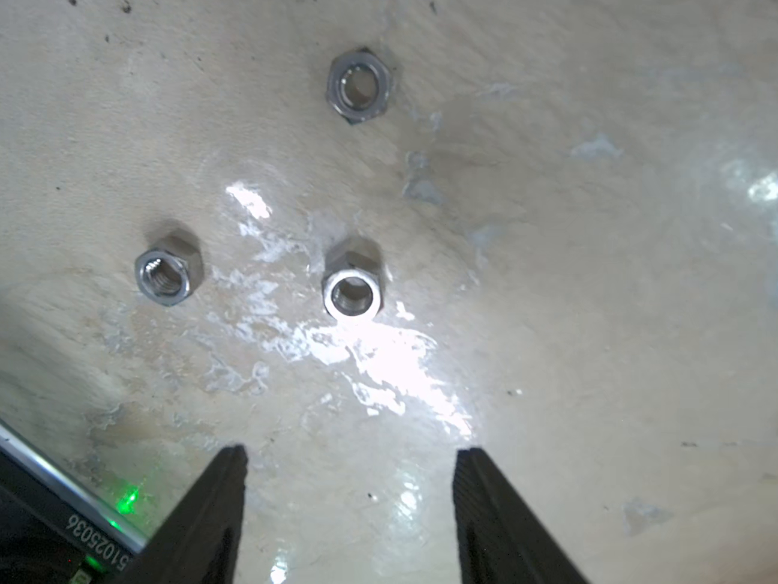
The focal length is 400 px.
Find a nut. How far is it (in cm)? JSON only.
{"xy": [359, 73], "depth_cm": 10.8}
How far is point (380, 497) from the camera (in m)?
0.16
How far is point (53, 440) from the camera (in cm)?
16.6
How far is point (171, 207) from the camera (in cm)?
12.7
